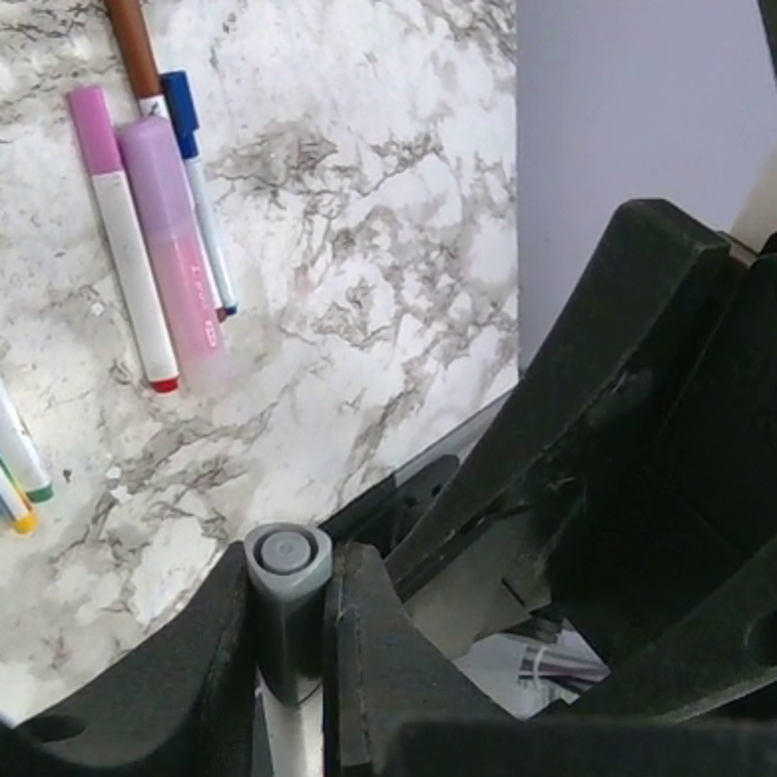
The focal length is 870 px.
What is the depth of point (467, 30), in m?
0.610
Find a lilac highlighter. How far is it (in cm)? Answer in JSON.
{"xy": [148, 138], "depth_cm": 33.0}
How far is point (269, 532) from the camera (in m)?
0.127
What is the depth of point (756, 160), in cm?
66.0
